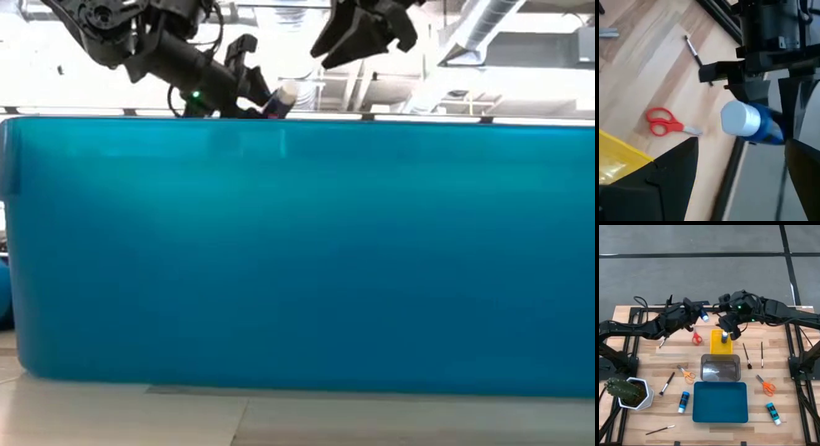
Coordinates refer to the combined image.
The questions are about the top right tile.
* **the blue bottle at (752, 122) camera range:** 15.1 centimetres
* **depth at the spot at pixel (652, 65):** 41.3 centimetres
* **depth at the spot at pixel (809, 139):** 243.3 centimetres
